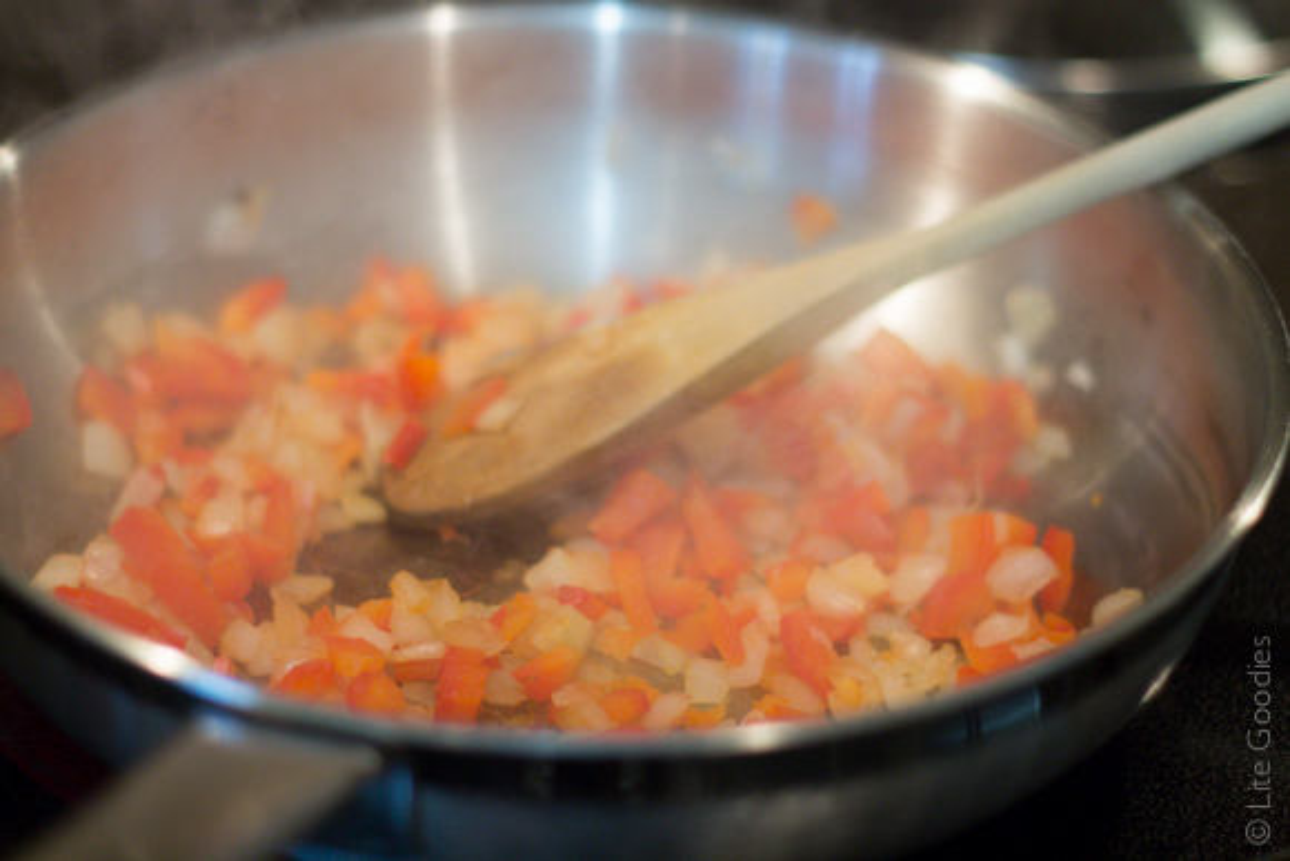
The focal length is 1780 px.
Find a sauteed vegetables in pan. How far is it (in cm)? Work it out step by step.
Position in the image: (630, 563)
Endpoints: (87, 466), (1137, 599)
Apparent size = √((1137 - 87)² + (599 - 466)²) = 1058 px
Real size ≈ 20.0 cm
Distance from the camera = focal length × real size / apparent size = 1780 × 20.0 / 1058 = 33.6 cm
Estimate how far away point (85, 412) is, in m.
0.346
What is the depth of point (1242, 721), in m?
0.299
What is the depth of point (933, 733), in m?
0.240
